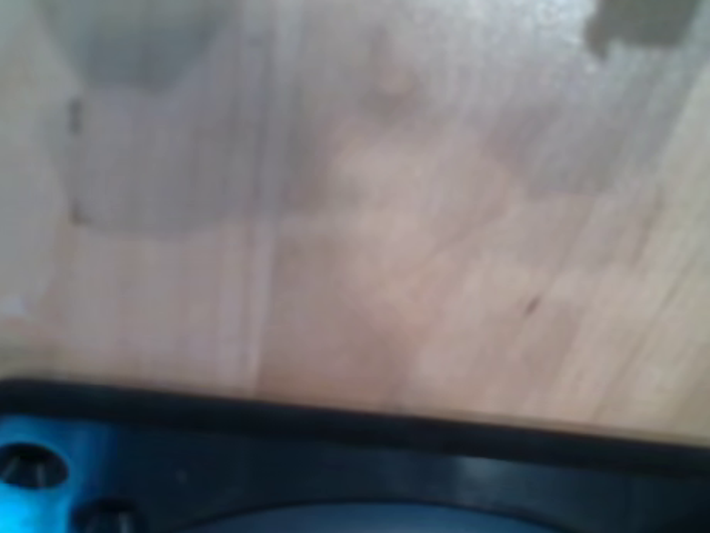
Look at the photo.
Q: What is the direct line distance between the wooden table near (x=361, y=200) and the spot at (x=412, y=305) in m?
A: ~0.019 m
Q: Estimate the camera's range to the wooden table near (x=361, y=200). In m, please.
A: ~0.113 m
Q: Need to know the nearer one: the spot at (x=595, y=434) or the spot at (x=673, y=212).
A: the spot at (x=673, y=212)
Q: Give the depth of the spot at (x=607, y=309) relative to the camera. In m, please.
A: ~0.126 m
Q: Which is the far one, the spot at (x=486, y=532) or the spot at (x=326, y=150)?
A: the spot at (x=486, y=532)
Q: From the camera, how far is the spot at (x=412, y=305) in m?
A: ~0.125 m
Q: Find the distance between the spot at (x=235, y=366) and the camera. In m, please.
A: ~0.133 m
